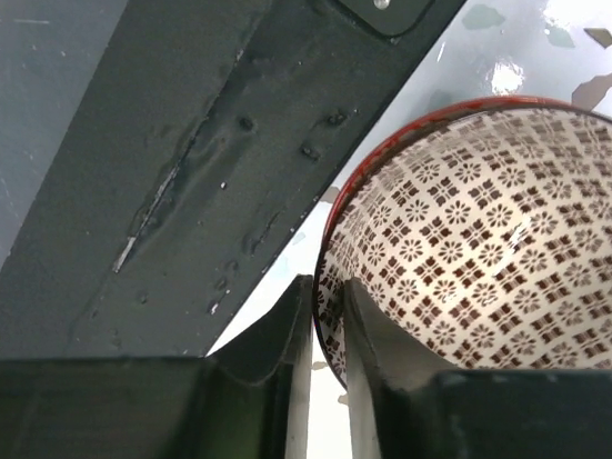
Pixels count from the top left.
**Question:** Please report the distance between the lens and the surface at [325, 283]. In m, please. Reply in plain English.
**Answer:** The range from the camera to the surface at [325, 283] is 0.132 m.

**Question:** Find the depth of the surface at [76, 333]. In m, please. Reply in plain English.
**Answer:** Relative to the camera, the surface at [76, 333] sits at a depth of 0.240 m.

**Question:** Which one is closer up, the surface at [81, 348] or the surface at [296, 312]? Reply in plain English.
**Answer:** Looking at the surface at [81, 348] and the surface at [296, 312], the camera sits closer to the surface at [296, 312].

